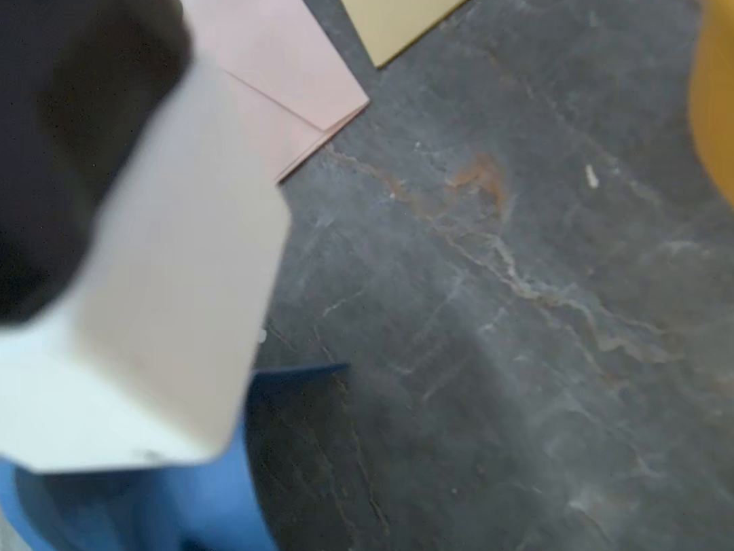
Could you tell me how far apart point <568, 74> and point <507, 103> really are? (Unit: cm)
Answer: 1.5 centimeters
How far is point <517, 253> to point <656, 530>?
a) 3.2 centimeters b) 13.6 centimeters c) 6.6 centimeters
Answer: c
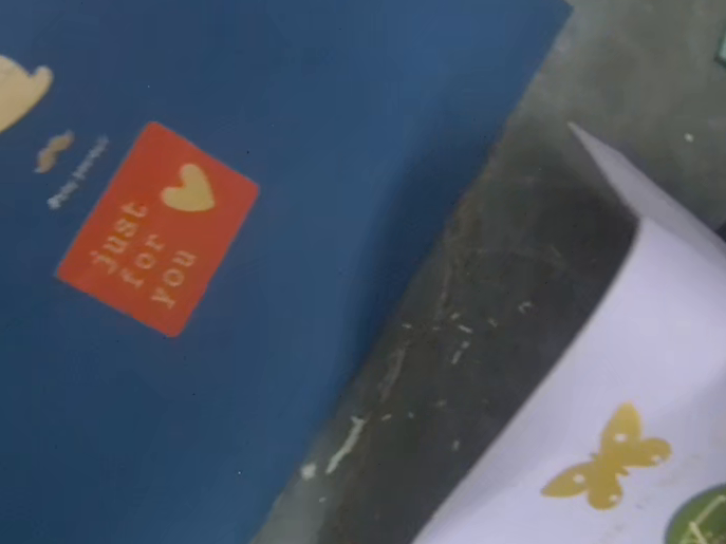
Could you tell me how far apart point <686, 142> and point <371, 287> really are?
a) 10.4 centimeters b) 15.2 centimeters c) 22.1 centimeters
Answer: a
How far is point <75, 51> to point <481, 246>?
a) 10.0 centimeters b) 20.5 centimeters
Answer: a
